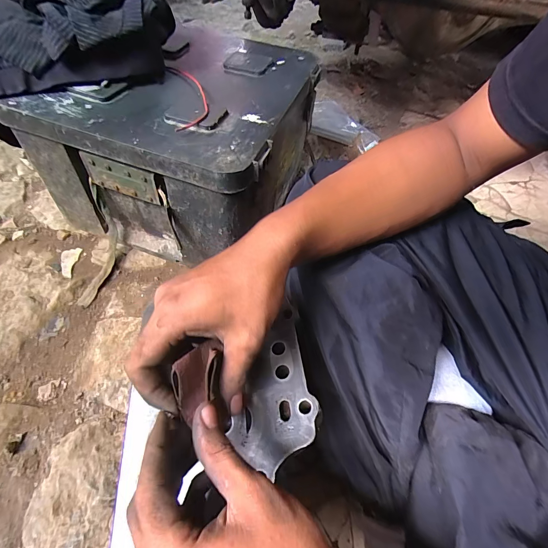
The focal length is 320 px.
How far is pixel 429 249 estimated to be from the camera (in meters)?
0.333

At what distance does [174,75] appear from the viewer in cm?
47.3

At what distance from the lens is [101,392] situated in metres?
0.385

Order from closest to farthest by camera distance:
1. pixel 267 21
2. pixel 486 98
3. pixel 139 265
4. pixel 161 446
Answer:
pixel 161 446, pixel 486 98, pixel 139 265, pixel 267 21

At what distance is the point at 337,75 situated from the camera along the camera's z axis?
107.1 cm

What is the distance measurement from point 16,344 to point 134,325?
156 millimetres

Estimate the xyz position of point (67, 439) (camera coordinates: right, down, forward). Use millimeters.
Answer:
(-227, 182, 346)

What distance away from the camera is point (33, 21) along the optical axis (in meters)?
0.378

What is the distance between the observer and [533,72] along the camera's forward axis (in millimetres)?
242

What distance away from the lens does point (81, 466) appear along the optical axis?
1.065ft

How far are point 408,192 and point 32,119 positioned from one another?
0.437 meters

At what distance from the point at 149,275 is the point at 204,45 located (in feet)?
1.340

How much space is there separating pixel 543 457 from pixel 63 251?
68.6cm

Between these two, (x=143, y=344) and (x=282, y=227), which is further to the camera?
(x=282, y=227)

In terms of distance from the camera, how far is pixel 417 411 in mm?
288

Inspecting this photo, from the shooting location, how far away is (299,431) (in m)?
0.254

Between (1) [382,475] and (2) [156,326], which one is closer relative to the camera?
(2) [156,326]

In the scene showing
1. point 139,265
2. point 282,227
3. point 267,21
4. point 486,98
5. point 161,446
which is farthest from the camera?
point 267,21

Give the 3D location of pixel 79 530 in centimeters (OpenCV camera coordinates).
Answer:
(-18.4, 24.2, 29.9)

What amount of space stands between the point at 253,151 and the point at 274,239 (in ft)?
0.600

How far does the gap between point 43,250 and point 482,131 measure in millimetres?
638

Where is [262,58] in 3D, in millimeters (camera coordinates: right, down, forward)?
(-20, -357, 513)

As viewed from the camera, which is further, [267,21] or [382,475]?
[267,21]
